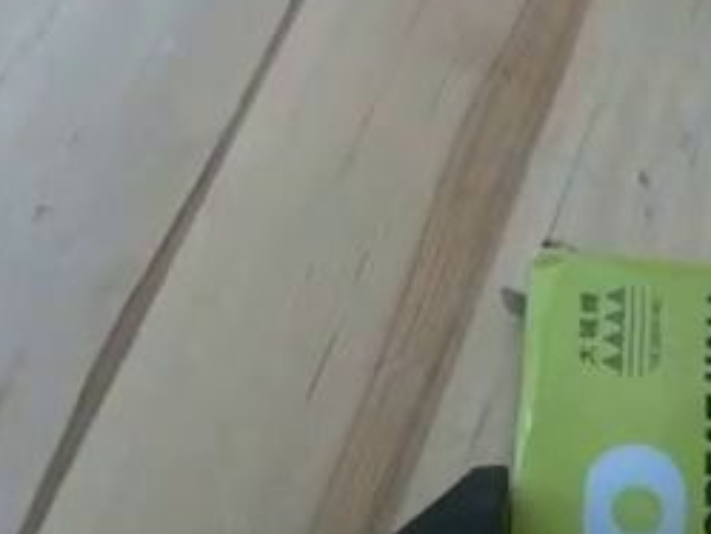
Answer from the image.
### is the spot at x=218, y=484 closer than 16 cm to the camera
yep

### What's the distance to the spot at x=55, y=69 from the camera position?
The camera is 16.1 cm from the spot at x=55, y=69.

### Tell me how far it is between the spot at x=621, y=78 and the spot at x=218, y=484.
They're about 8.1 cm apart.

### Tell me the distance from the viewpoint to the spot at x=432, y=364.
12.4 cm or so.

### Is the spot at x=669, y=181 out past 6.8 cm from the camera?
yep

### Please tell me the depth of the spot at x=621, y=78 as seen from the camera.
Depth: 13.5 cm.

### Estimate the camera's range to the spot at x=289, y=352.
Maybe 13.0 cm.

